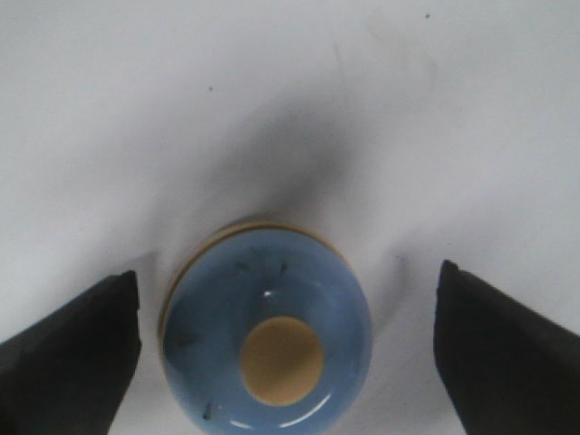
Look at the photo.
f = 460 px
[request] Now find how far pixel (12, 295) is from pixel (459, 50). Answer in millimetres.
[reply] About 169mm.
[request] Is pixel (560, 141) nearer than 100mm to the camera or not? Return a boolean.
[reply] False
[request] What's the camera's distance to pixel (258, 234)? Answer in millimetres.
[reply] About 132mm.
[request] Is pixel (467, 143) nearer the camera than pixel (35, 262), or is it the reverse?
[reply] Pixel (35, 262).
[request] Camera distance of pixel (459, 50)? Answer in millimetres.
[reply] About 165mm.
